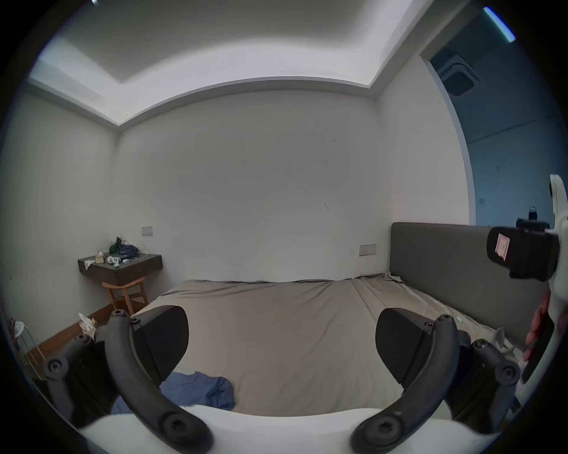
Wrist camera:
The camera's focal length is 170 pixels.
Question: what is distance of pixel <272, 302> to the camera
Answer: 107 cm.

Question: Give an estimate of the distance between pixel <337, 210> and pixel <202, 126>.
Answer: 153 cm.

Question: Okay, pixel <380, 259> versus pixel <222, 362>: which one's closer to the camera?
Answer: Pixel <222, 362>.

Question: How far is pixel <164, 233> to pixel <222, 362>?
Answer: 138 cm.

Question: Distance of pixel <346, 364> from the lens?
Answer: 48 cm.

